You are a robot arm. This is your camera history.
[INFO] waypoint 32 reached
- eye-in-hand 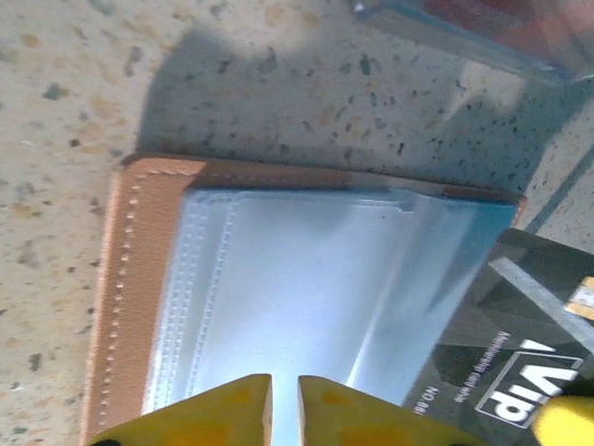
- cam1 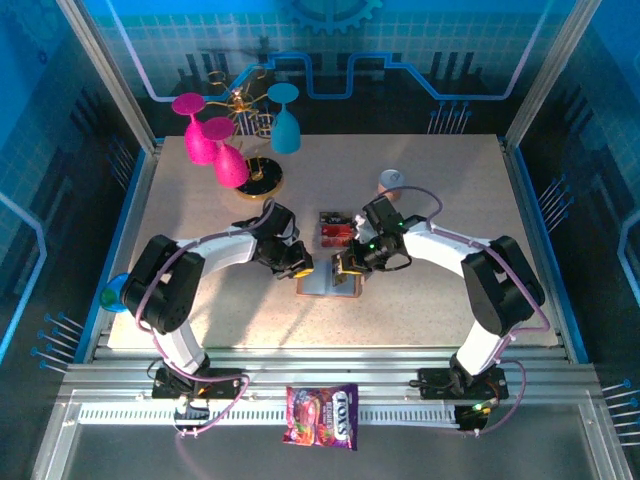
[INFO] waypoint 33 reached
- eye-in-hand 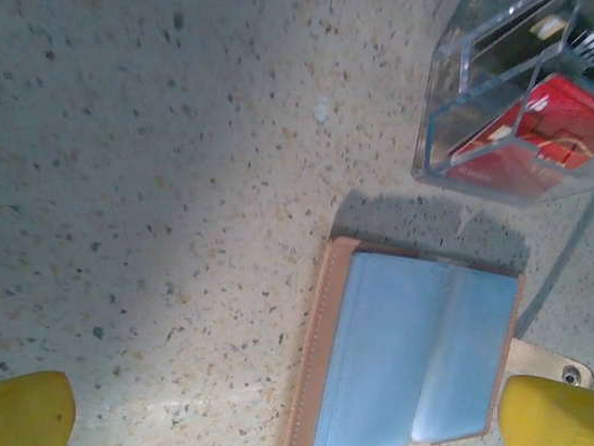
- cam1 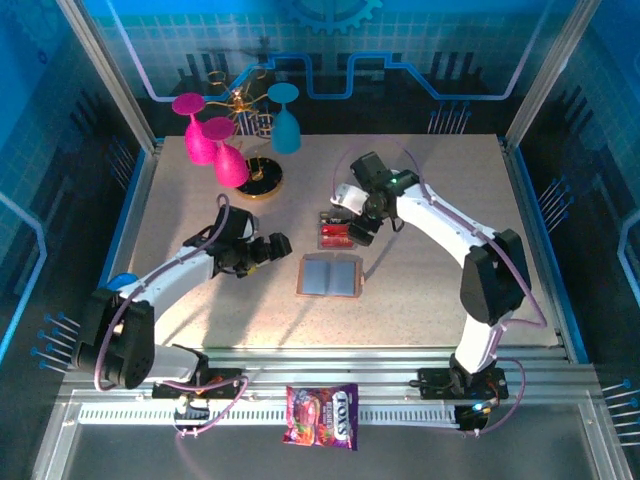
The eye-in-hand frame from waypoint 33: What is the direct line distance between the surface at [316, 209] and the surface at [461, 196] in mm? 96 mm
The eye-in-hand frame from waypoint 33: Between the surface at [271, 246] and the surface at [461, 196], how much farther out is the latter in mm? 63 mm
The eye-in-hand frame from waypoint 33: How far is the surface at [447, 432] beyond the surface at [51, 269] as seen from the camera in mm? 110 mm
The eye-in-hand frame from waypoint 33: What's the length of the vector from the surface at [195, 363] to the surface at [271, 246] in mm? 53 mm
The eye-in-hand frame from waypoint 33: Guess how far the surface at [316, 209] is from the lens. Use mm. 181 mm
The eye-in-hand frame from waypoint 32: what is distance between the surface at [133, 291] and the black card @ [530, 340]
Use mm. 104 mm
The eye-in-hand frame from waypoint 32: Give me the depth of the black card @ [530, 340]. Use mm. 119 mm
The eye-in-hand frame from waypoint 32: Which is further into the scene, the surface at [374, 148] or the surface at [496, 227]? the surface at [496, 227]
